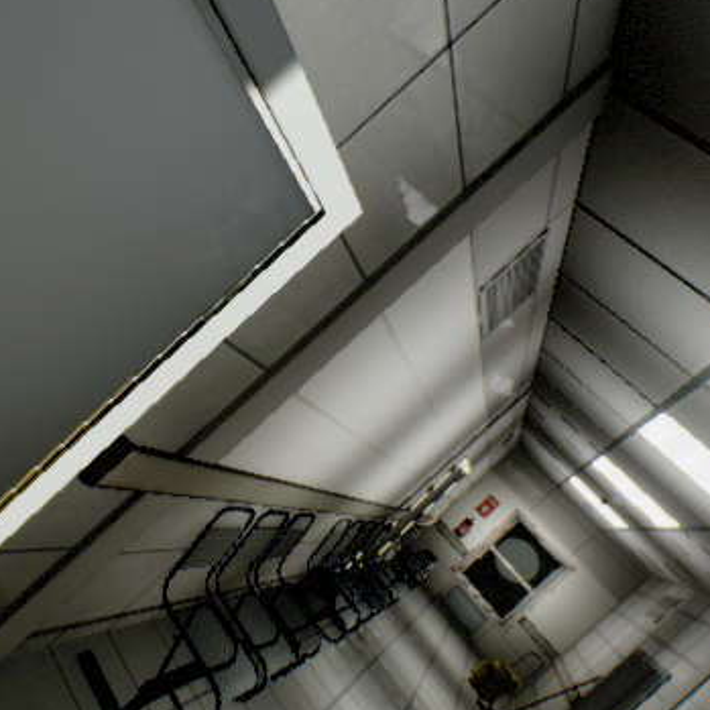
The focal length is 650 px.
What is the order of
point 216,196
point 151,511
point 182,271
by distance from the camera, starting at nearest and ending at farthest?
point 216,196 → point 182,271 → point 151,511

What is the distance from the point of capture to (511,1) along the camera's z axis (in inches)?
66.6

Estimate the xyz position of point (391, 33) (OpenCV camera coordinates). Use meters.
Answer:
(0.08, -0.74, 1.44)

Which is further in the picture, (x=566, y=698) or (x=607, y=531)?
(x=607, y=531)

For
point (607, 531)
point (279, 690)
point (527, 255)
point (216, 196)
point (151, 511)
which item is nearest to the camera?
point (216, 196)

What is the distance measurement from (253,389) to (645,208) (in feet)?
6.33

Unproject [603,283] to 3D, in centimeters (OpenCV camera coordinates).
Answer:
(141, -45, 408)

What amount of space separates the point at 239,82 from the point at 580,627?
13699 mm

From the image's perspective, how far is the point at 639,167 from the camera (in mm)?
2823

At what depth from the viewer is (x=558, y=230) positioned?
3767 millimetres

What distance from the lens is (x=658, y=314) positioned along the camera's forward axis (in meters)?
3.85

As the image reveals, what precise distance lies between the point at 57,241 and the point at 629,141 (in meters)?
2.36

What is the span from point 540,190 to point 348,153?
1581mm

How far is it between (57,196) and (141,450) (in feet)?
3.70

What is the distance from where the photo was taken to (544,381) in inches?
291

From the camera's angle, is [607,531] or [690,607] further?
[607,531]

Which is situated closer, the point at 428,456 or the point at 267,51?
the point at 267,51

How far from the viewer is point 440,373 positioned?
4.40m

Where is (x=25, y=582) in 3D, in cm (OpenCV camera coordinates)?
(-120, 82, 231)

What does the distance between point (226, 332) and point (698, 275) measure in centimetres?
231

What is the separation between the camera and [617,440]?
694 cm

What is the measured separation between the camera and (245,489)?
10.3 ft

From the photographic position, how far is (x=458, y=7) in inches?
60.9
